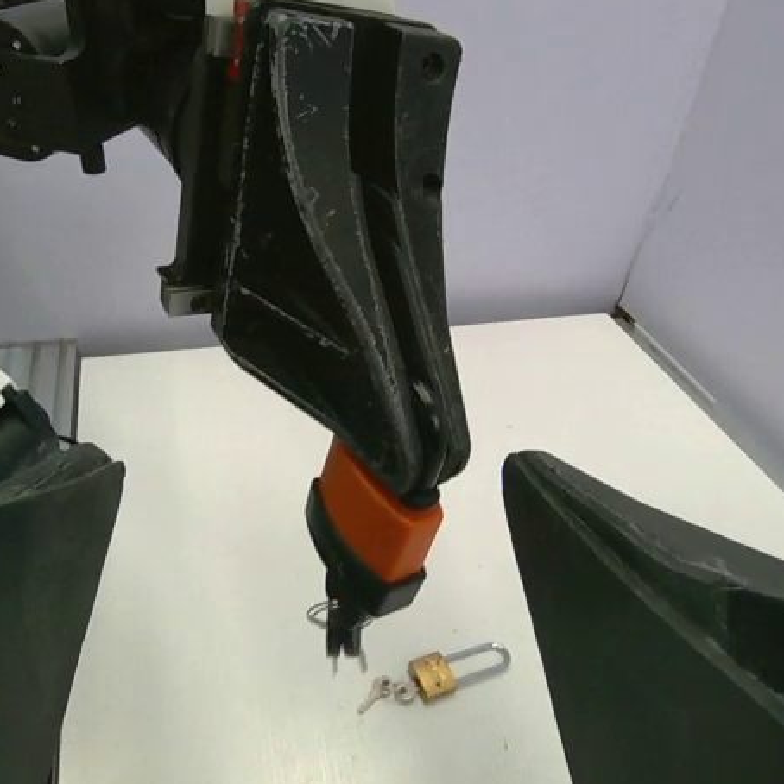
Q1. Project the fingertip-to-key at (382, 686) vector onto the approach axis: how long is it? Tell me briefly.
A1. Approximately 64 millimeters.

Q2. Which way should I jog the tool to line it up with the key at (382, 686), left or right? Answer in a sentence.
A2. I'd say right.

